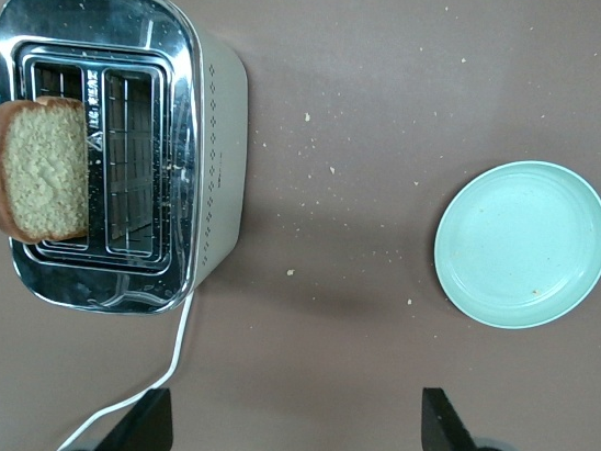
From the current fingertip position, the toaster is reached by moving 0.106 m to the left, 0.155 m up and 0.151 m forward.
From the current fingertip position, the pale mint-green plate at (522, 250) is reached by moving 0.245 m to the right, 0.015 m up and 0.343 m forward.
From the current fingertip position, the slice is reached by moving 0.191 m to the left, 0.116 m up and 0.136 m forward.
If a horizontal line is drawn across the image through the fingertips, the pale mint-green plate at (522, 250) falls above it.
